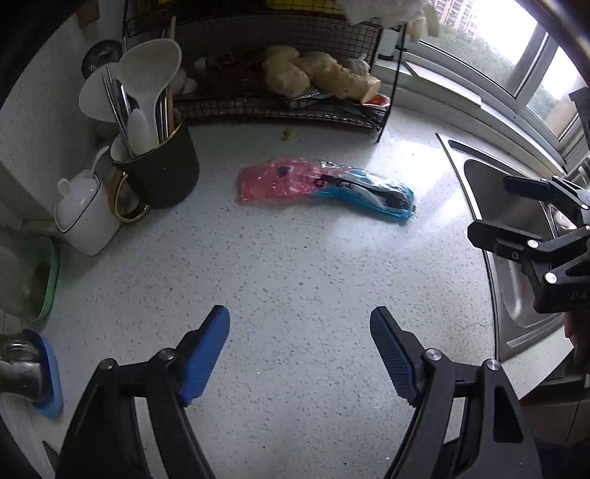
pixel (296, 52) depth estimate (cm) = 22.3
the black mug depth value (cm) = 19.5
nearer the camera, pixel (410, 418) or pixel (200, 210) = pixel (410, 418)
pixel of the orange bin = Can't see any orange bin.
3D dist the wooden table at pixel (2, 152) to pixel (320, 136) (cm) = Wooden table not visible.
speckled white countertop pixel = (295, 280)
